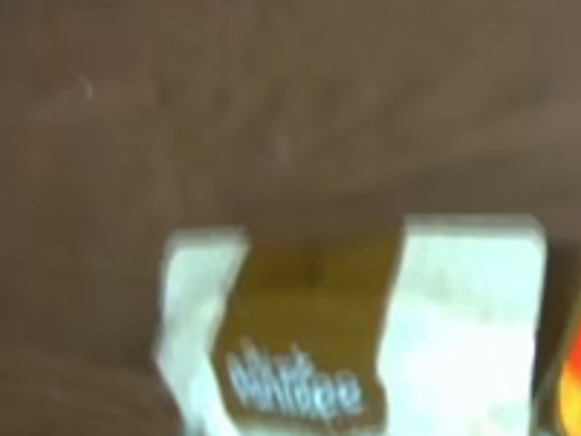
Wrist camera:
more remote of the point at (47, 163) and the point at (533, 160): the point at (47, 163)
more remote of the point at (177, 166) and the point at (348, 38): the point at (177, 166)
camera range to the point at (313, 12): 36 centimeters
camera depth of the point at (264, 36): 38 centimeters
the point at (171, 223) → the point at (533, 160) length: 17 centimeters
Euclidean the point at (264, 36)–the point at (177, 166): 6 centimeters
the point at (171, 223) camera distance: 40 centimeters
